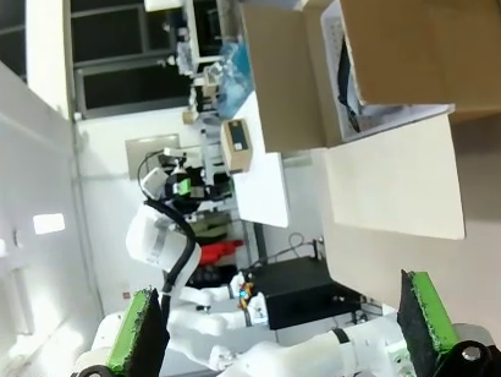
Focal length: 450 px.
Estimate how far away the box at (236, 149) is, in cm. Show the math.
Actual span ≈ 24.9 cm
Endpoints: (232, 121), (240, 171)
Apparent span = sqrt((240 - 232)^2 + (171 - 121)^2) = 51 px
Distance from the camera = focal length * actual span / apparent span = 450 * 24.9 / 51 = 219.7 cm
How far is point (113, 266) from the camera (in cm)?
513.9
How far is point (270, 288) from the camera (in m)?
2.744
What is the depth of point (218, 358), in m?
2.599
